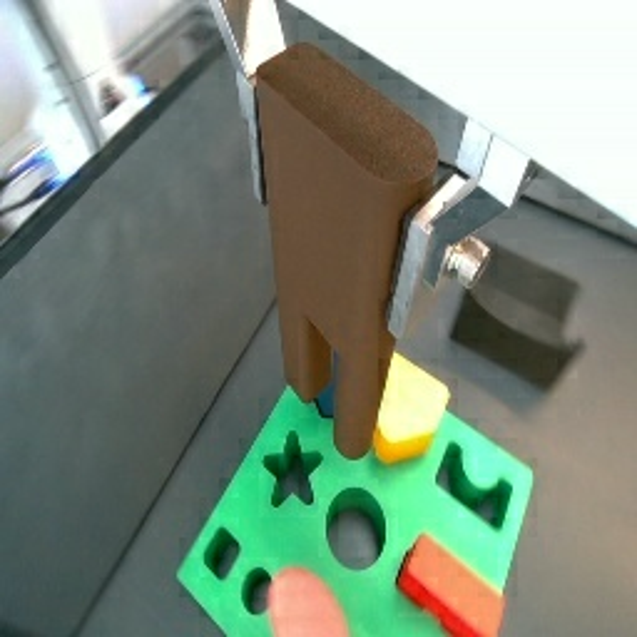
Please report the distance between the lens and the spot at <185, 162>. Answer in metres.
0.44 metres
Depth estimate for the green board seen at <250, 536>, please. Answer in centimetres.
34 centimetres
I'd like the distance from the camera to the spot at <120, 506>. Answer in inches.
15 inches
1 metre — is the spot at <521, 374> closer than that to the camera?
yes
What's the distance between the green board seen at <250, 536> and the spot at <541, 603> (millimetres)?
267 millimetres
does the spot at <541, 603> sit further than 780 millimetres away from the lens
no
